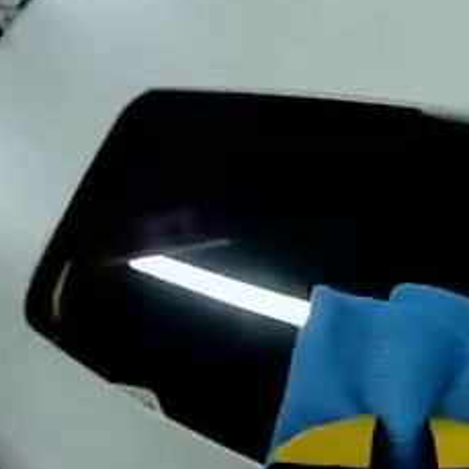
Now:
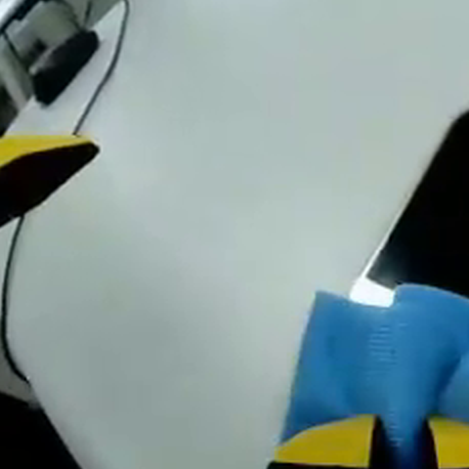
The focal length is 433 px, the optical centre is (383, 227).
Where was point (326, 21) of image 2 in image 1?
[91, 52]
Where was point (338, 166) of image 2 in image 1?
[71, 150]
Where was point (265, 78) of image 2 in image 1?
[50, 103]
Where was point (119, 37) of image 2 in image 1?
out of view
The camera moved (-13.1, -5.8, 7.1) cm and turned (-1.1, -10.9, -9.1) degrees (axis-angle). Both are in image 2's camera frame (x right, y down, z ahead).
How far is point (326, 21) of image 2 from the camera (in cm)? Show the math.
Same point in image 1: (91, 52)
Lens distortion: too large to triangulate
Depth by eye ≈ 26.0 cm
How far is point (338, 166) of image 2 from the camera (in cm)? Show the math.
Same point in image 1: (71, 150)
Lens distortion: too large to triangulate
Depth by eye ≈ 19.5 cm
